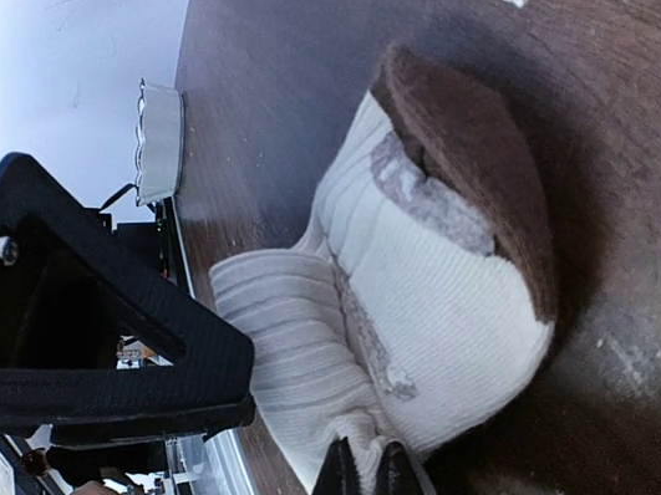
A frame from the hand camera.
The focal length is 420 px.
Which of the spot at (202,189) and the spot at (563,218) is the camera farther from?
The spot at (202,189) is the more distant one.
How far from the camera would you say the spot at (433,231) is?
0.073 m or so.
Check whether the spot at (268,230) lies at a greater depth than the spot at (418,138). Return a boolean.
true
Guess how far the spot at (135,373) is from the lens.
The camera is 0.082 m from the spot at (135,373).
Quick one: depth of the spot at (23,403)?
Maybe 0.068 m.
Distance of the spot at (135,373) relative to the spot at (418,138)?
About 0.074 m.
